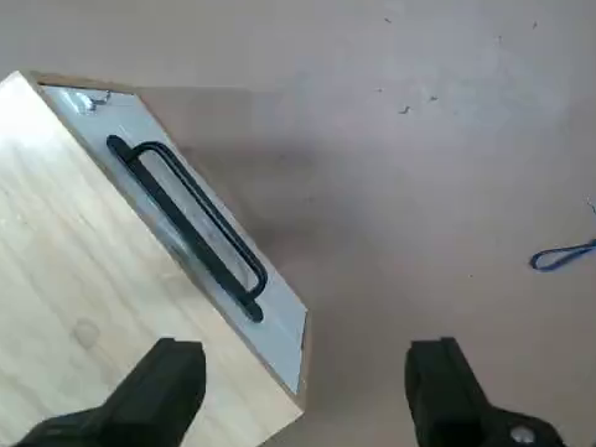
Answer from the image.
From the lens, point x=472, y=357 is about 60.3 cm away.
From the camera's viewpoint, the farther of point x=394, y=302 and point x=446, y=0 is point x=394, y=302.
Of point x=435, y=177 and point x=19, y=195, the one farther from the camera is point x=435, y=177.
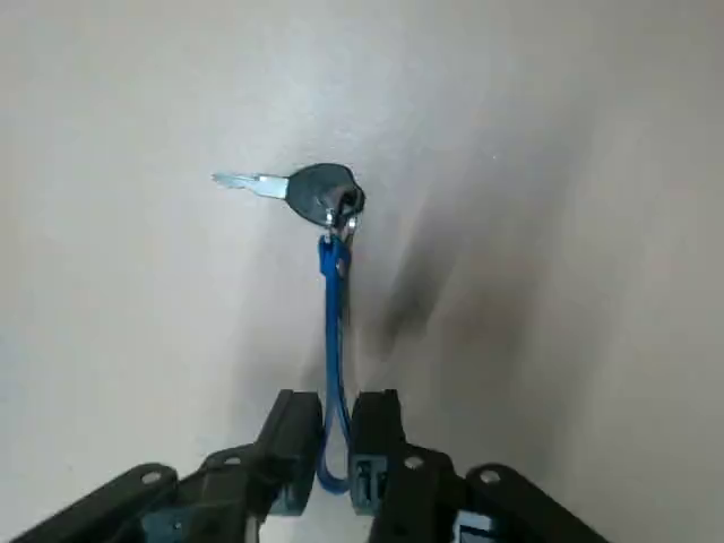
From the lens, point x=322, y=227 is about 19.3 cm away.
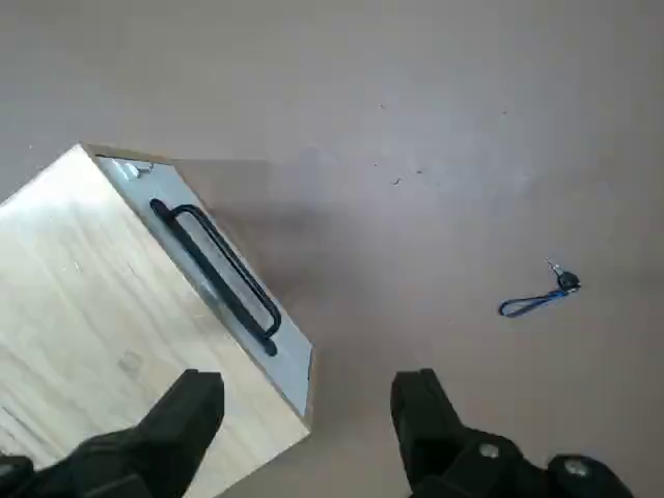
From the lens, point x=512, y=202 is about 57.0 cm away.
